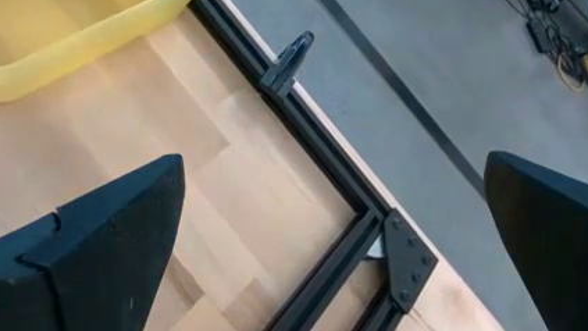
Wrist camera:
Should a rope on the yellow bin at (25, 0) be pulled rightwards to centre it in the frame?
Answer: yes
Turning the image 90 degrees counterclockwise, in which half would the yellow bin at (25, 0) land, bottom or top?
Answer: bottom
